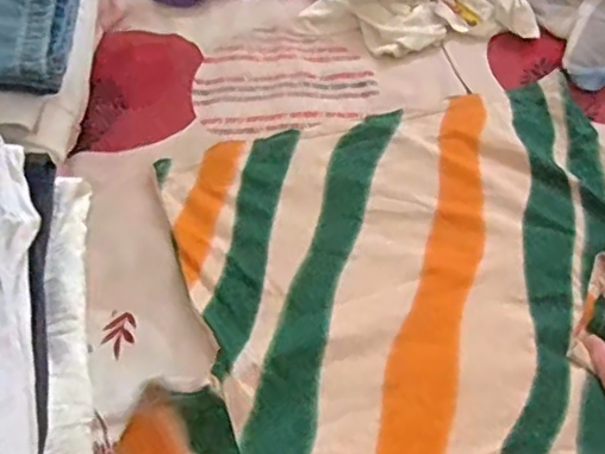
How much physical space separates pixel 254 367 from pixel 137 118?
1.164 ft

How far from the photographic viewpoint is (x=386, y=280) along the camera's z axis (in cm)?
66.2

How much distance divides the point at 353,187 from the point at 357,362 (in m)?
0.206

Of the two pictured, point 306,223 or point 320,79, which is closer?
point 306,223

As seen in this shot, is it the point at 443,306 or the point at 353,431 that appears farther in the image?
the point at 443,306

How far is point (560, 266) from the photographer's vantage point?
66.0 cm

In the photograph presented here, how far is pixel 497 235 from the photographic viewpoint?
0.681 m

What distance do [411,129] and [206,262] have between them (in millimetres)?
281

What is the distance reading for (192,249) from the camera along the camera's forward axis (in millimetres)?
692

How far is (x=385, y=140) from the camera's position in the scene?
773mm

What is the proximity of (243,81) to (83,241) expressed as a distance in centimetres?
28.3

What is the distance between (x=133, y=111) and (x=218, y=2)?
223mm

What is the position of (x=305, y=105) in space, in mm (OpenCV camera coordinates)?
(4, -147, 822)

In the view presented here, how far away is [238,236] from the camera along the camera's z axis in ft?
2.299

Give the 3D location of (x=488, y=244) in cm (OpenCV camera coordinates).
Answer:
(18.8, 1.8, 67.4)

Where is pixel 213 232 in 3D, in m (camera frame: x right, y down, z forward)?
(-0.088, 0.005, 0.705)

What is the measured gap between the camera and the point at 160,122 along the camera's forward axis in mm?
809

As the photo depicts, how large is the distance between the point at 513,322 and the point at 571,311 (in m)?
0.061

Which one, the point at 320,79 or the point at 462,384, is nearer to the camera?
the point at 462,384

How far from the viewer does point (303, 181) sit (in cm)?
73.4

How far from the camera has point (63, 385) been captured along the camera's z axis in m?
0.603

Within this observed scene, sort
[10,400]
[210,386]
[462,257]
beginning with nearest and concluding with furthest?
1. [10,400]
2. [210,386]
3. [462,257]

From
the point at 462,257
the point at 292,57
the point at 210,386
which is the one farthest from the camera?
the point at 292,57
